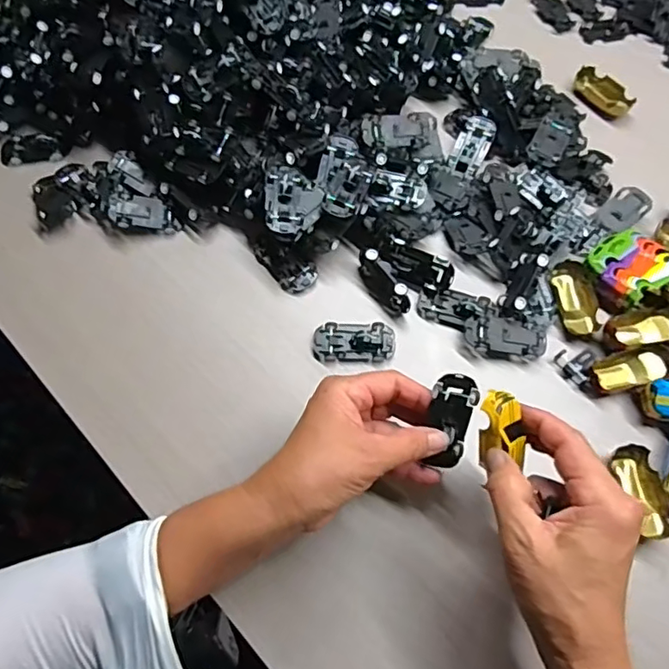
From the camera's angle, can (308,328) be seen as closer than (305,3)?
Yes

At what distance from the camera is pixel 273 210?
451 millimetres

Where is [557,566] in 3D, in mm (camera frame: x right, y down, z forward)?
(113, 117, 283)

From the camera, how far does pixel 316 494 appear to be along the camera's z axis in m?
0.318

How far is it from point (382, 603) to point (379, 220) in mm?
295

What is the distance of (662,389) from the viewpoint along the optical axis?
16.78 inches

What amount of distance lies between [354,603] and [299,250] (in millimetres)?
279

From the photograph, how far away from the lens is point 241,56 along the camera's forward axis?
0.478 meters

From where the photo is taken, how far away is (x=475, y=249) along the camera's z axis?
0.480 metres

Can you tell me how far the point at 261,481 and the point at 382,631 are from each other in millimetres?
146

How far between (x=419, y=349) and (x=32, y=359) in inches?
12.58

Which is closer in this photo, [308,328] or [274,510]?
[274,510]

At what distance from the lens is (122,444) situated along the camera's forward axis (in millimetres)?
420

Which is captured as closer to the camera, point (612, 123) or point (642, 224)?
point (642, 224)

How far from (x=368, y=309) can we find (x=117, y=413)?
0.220 metres

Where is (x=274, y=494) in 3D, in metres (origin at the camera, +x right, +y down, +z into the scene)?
(-0.035, 0.093, 0.319)

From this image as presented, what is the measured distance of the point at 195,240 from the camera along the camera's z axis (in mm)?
497

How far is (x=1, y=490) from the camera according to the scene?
101.2 centimetres

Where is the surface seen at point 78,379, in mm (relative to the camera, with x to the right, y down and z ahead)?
(-209, 37, 446)

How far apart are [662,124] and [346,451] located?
19.49 inches

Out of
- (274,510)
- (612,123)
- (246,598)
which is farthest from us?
(612,123)

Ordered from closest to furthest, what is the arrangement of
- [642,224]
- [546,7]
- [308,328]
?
[308,328] < [642,224] < [546,7]

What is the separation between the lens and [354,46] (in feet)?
1.710
